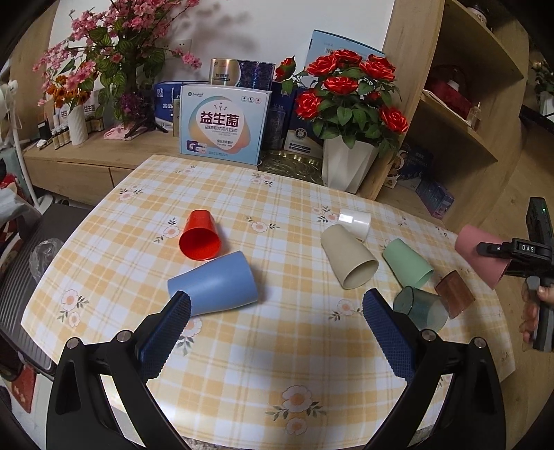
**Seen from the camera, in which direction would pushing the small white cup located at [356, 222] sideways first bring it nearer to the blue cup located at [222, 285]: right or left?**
Left.

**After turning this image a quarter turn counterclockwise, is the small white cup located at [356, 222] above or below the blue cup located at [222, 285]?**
Above.

